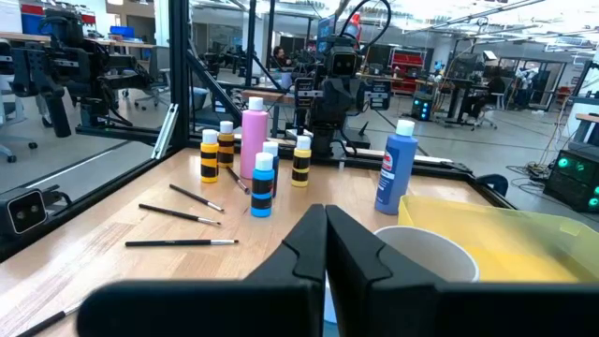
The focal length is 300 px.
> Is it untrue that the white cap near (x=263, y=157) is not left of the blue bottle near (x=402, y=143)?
yes
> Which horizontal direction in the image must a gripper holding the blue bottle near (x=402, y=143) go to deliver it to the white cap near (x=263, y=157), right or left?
left
